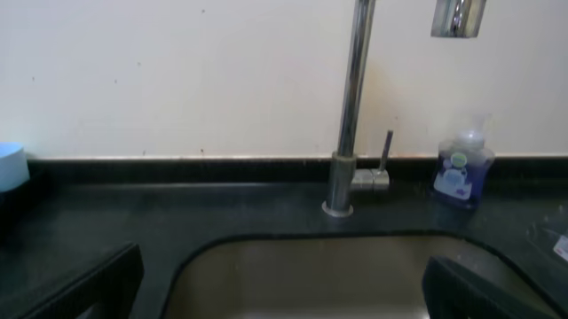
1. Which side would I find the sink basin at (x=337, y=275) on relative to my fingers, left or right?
Right.
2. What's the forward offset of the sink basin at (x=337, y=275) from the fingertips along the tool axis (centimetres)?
21.9 cm.
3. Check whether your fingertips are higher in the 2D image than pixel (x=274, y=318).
Yes.
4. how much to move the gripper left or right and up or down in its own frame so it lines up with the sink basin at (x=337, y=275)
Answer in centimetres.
Right by 7.4 cm; down by 26.1 cm.
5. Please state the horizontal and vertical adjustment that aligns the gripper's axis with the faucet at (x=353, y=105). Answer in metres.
Right by 0.089 m; down by 0.042 m.
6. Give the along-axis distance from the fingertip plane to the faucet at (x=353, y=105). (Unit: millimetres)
312 mm.
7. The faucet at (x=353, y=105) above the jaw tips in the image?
Yes.
